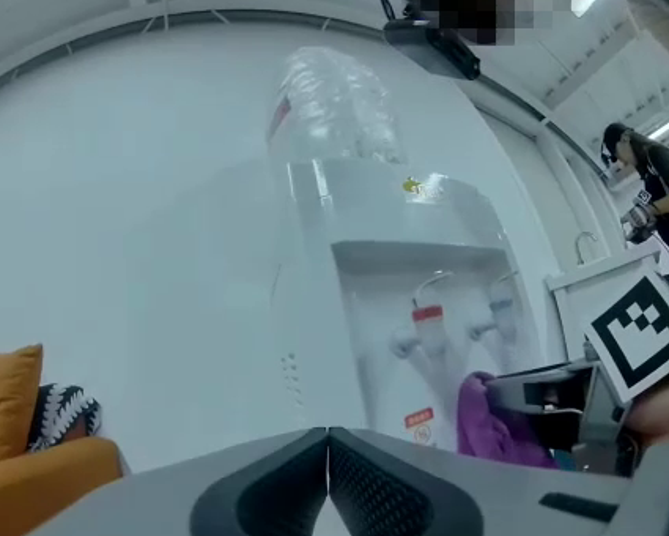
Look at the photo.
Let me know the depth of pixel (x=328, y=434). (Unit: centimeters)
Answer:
8.9 cm.
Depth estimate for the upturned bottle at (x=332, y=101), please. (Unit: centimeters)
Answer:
38.8 cm.
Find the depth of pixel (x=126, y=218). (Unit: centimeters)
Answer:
53.3 cm.
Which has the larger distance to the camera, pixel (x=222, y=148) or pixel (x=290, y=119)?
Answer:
Pixel (x=222, y=148).
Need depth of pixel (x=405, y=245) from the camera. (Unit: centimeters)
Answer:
22.2 cm.
